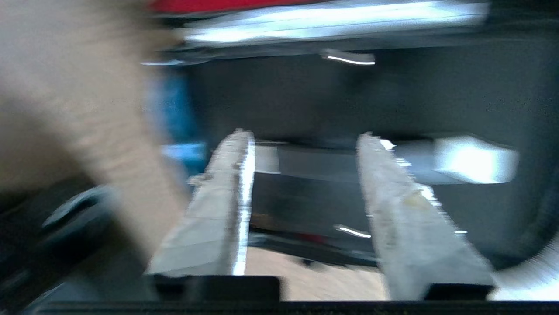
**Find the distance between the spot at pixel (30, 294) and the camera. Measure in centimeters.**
34.7 cm, roughly.

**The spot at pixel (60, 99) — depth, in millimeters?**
492 mm from the camera.

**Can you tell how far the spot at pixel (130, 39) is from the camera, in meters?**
The camera is 0.409 m from the spot at pixel (130, 39).

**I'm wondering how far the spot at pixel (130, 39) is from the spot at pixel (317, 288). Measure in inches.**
The distance is about 19.9 in.

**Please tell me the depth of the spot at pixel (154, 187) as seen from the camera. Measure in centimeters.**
The depth is 51.4 cm.

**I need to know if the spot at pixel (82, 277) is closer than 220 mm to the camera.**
No

